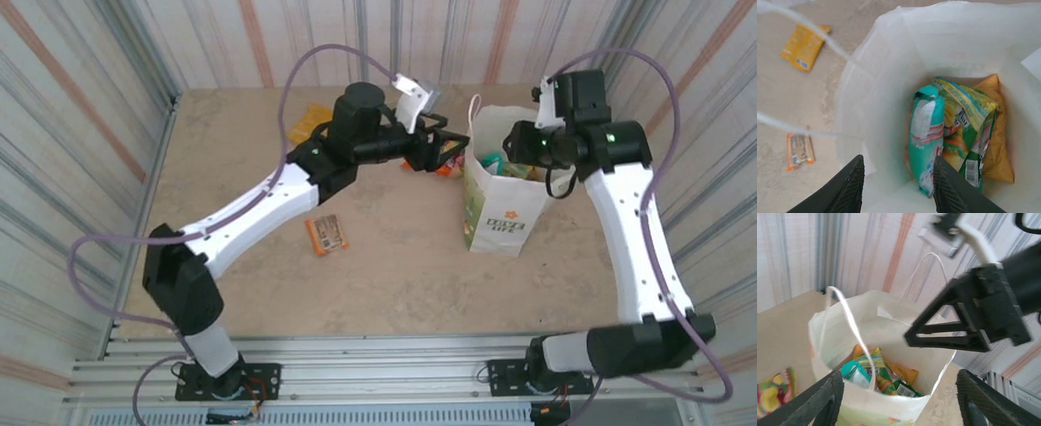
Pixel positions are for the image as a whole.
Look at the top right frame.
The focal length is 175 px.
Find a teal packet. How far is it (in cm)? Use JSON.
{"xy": [925, 133], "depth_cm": 23.5}
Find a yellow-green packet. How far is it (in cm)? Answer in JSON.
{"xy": [961, 115], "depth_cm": 25.3}
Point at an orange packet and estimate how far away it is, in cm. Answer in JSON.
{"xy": [998, 155], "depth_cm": 23.9}
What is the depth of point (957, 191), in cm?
6.5
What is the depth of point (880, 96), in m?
0.217
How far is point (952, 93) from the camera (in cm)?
26.8
